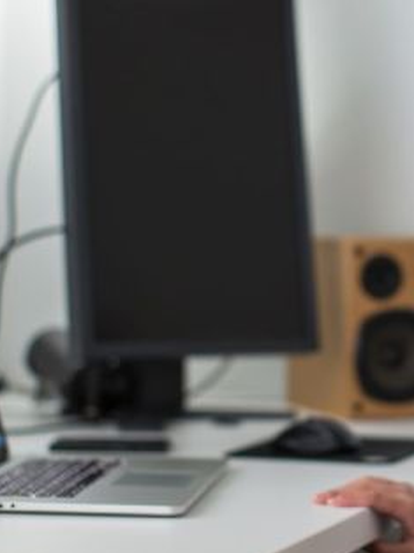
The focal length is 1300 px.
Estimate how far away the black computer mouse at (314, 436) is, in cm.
175.1
